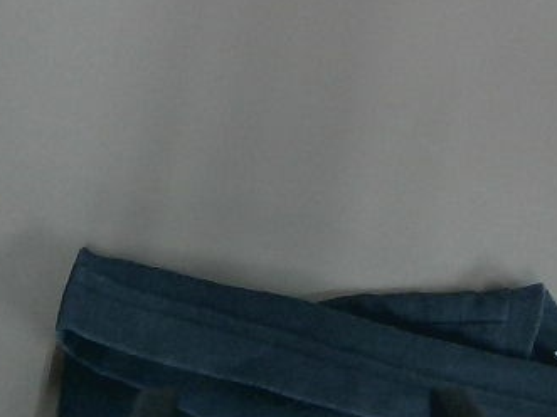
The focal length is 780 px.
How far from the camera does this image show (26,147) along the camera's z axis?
0.910 feet

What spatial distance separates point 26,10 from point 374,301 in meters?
0.183

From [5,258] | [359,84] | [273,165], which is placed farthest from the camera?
[359,84]

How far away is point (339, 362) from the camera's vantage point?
31.6 centimetres

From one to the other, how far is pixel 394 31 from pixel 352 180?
80mm

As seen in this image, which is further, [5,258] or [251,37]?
[251,37]

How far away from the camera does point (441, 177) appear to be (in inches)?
14.60

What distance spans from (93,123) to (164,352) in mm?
89

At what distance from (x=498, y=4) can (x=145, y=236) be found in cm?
23.3

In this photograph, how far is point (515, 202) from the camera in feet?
1.283

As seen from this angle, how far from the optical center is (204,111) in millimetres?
316

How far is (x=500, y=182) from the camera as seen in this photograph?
38.9 centimetres

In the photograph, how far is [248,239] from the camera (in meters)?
0.316

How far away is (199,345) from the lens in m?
0.295

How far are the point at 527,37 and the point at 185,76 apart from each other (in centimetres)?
20.1

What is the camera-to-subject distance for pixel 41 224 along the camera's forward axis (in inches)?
10.85

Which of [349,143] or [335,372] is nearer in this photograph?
[335,372]

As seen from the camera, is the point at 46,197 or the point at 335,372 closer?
the point at 46,197

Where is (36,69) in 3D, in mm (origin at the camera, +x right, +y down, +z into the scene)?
(-90, -51, 284)

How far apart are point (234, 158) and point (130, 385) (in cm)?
9.8

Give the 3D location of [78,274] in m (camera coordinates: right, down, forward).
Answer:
(-0.071, 0.024, 0.278)

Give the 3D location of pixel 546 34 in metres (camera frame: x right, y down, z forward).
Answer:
(0.144, -0.094, 0.423)

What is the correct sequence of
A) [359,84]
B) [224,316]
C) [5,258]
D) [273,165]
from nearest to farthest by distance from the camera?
[5,258] → [224,316] → [273,165] → [359,84]
